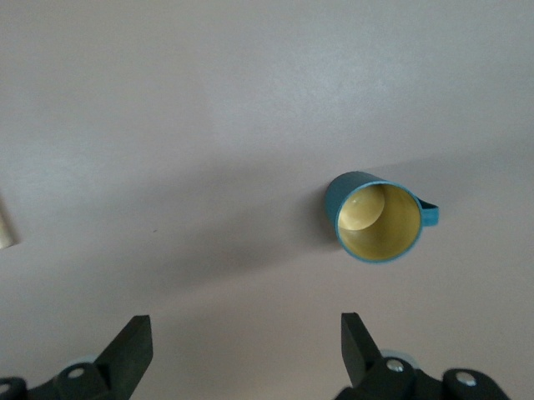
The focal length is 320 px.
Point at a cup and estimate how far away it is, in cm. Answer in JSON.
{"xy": [377, 217], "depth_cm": 40.2}
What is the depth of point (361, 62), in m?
0.364
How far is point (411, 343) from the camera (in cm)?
44.1
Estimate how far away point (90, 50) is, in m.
0.365
